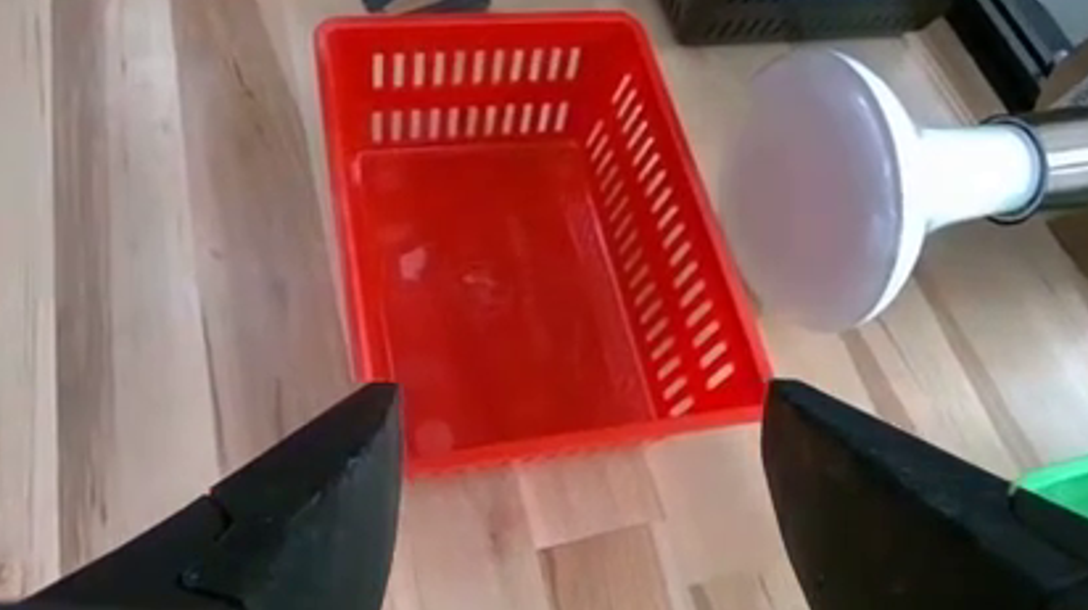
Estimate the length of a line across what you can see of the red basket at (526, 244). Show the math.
True span ≈ 11.5 cm
Opposite edges: (337, 255), (705, 197)
Span in pixels = sqrt((705 - 337)^2 + (255 - 197)^2) = 373 px
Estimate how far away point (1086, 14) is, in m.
1.94
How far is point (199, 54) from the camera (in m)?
0.33
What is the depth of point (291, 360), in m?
0.28
